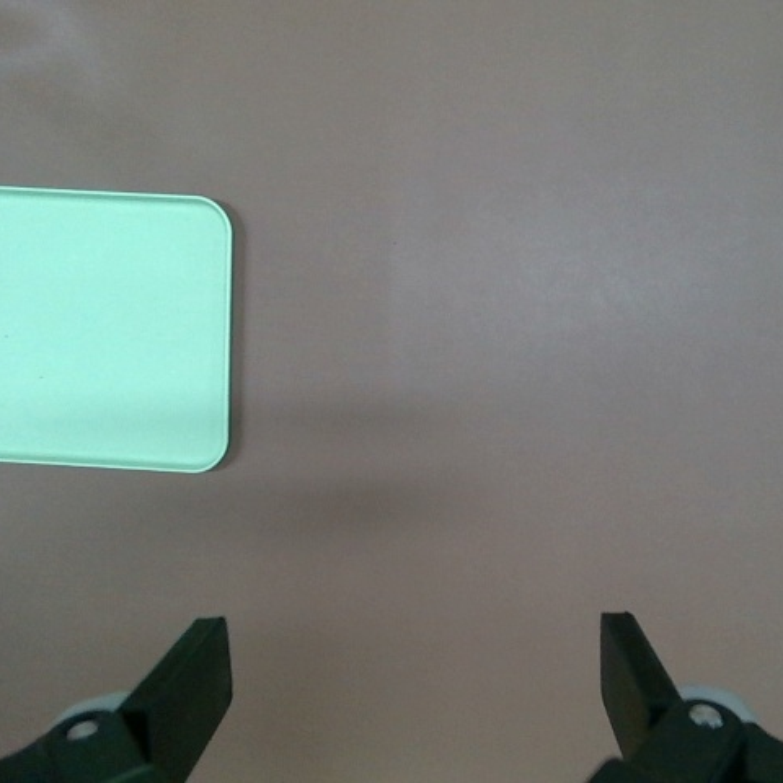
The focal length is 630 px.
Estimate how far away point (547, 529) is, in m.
0.622
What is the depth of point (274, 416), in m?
0.617
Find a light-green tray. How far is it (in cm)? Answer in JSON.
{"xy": [82, 305], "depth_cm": 60.8}
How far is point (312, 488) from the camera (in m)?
0.623
